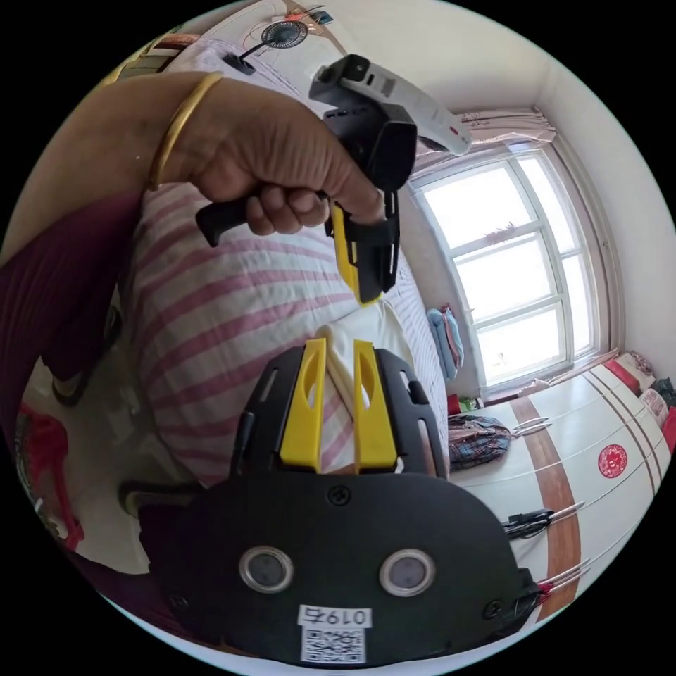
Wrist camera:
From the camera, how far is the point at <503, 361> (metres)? 2.180 m.
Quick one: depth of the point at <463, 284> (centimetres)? 214.3 cm.
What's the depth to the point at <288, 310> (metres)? 0.230 m.
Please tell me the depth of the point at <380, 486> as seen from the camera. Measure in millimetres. 46 mm.
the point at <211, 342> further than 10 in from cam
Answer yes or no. No.
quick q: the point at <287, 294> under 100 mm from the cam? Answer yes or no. No.
